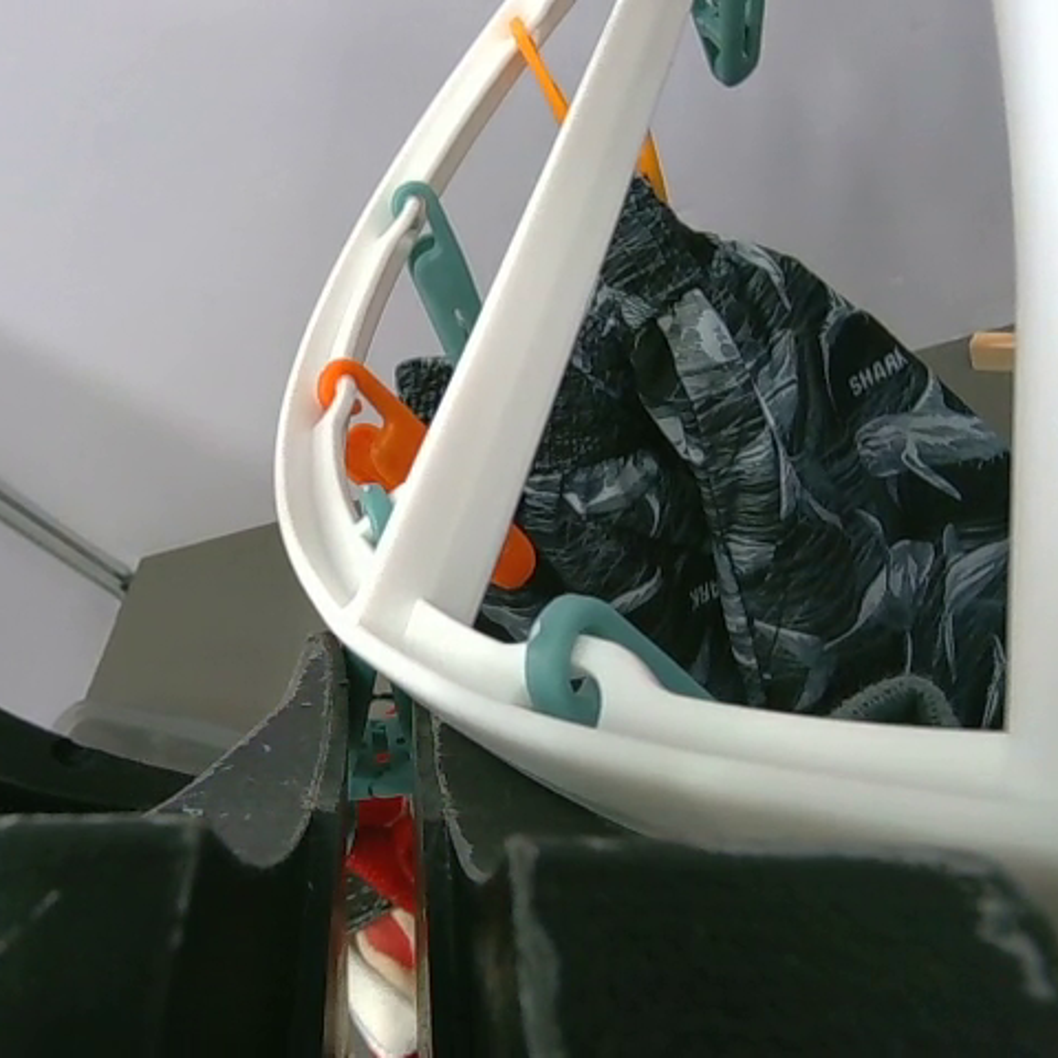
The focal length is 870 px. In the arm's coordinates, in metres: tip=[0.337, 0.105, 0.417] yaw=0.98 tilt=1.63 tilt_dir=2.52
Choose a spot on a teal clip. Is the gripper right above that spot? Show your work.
Teal clip: pixel (576, 616)
Going straight down, the gripper lands at: (390, 653)
Error right in the image ≈ 0.038 m
Error up in the image ≈ -0.015 m, ignoring height (the point only appears above the landing spot because of the viewpoint)
Image right, in the arm's axes = (cos(yaw), sin(yaw)) = (cos(0.98), sin(0.98)) = (0.557, 0.830)
Image up, in the arm's axes = (-sin(yaw), cos(yaw)) = (-0.830, 0.557)
Move = error right × image right + error up × image up = 0.038 × (0.557, 0.830) + (-0.015) × (-0.830, 0.557) = (0.034, 0.023) m
Goal = tip + move = (0.337, 0.105) + (0.034, 0.023) = (0.371, 0.128) m
Length of the move = √(0.034² + 0.023²) = 0.041 m
Lined up (within 0.02 m)? 0.041 ≥ 0.02, so no
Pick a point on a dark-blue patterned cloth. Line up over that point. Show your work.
Dark-blue patterned cloth: pixel (761, 479)
Going straight down, the gripper lands at: (390, 653)
Error right in the image ≈ 0.063 m
Error up in the image ≈ 0.116 m
Image right, in the arm's axes = (cos(yaw), sin(yaw)) = (cos(0.98), sin(0.98)) = (0.557, 0.830)
Image up, in the arm's axes = (-sin(yaw), cos(yaw)) = (-0.830, 0.557)
Move = error right × image right + error up × image up = 0.063 × (0.557, 0.830) + 0.116 × (-0.830, 0.557) = (-0.061, 0.117) m
Goal = tip + move = (0.337, 0.105) + (-0.061, 0.117) = (0.276, 0.222) m
Length of the move = √((-0.061)² + 0.117²) = 0.132 m
Lined up already (within 0.02 m)? 0.132 ≥ 0.02, so no
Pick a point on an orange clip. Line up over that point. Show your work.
Orange clip: pixel (532, 56)
Going straight down, the gripper lands at: (390, 653)
Error right in the image ≈ 0.053 m
Error up in the image ≈ 0.187 m
Image right, in the arm's axes = (cos(yaw), sin(yaw)) = (cos(0.98), sin(0.98)) = (0.557, 0.830)
Image up, in the arm's axes = (-sin(yaw), cos(yaw)) = (-0.830, 0.557)
Move = error right × image right + error up × image up = 0.053 × (0.557, 0.830) + 0.187 × (-0.830, 0.557) = (-0.126, 0.148) m
Goal = tip + move = (0.337, 0.105) + (-0.126, 0.148) = (0.211, 0.253) m
Length of the move = √((-0.126)² + 0.148²) = 0.194 m
Lined up already (within 0.02 m)? 0.194 ≥ 0.02, so no
